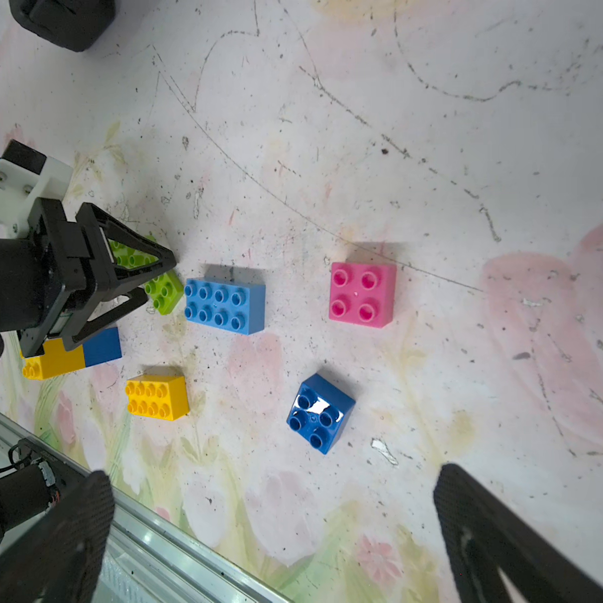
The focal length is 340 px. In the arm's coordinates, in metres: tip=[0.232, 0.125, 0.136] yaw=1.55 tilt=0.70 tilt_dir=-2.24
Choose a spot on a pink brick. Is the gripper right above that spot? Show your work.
Pink brick: at (363, 283)
Where the gripper would land: (391, 375)
Gap right in the picture ≈ -0.010 m
Gap up in the picture ≈ 0.052 m
Picture right, in the arm's axes = (cos(yaw), sin(yaw)) = (cos(1.55), sin(1.55)) = (0.021, 1.000)
Picture up, in the arm's axes = (-sin(yaw), cos(yaw)) = (-1.000, 0.021)
Move = gap right × picture right + gap up × picture up = -0.010 × (0.021, 1.000) + 0.052 × (-1.000, 0.021) = (-0.052, -0.009) m
New position = tip + move = (0.232, 0.125) + (-0.052, -0.009) = (0.180, 0.116) m
Distance to move = √((-0.052)² + (-0.009)²) = 0.053 m
Lined up (within 0.02 m)? 0.053 ≥ 0.02, so no
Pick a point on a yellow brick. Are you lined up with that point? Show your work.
Yellow brick: at (155, 392)
Where the gripper would land: (391, 375)
Gap right in the picture ≈ -0.201 m
Gap up in the picture ≈ -0.045 m
Picture right, in the arm's axes = (cos(yaw), sin(yaw)) = (cos(1.55), sin(1.55)) = (0.021, 1.000)
Picture up, in the arm's axes = (-sin(yaw), cos(yaw)) = (-1.000, 0.021)
Move = gap right × picture right + gap up × picture up = -0.201 × (0.021, 1.000) + (-0.045) × (-1.000, 0.021) = (0.041, -0.202) m
New position = tip + move = (0.232, 0.125) + (0.041, -0.202) = (0.273, -0.077) m
Distance to move = √(0.041² + (-0.202)²) = 0.206 m
Lined up (within 0.02 m)? 0.206 ≥ 0.02, so no
